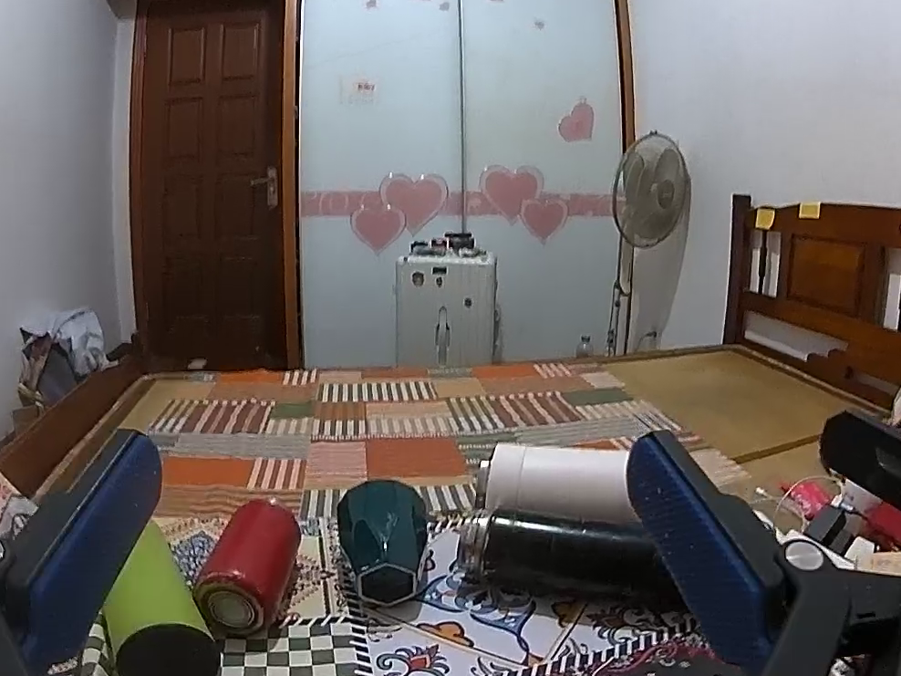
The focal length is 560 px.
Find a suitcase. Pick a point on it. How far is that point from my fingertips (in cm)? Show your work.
Where the fingertips would meet: at (393, 420), depth ~ 13.1 cm
Suitcase: at (446, 307), depth ~ 201.4 cm
Forward = object depth - fingertip depth = 201.4 - 13.1 = 188.3 cm
Right of the fingertips ~ 18.6 cm
Down from the fingertips ~ 8.6 cm
Straight-line distance = sqrt(forward**2 + right**2 + down**2) = sqrt(188.3**2 + 18.6**2 + 8.6**2) = 189.4 cm
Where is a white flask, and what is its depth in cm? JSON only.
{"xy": [562, 479], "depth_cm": 41.7}
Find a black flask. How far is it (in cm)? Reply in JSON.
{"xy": [568, 552], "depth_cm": 34.6}
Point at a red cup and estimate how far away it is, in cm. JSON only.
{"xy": [246, 558], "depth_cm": 34.2}
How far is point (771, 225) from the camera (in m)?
1.488
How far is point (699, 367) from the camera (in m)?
1.505
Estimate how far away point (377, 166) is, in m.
2.328
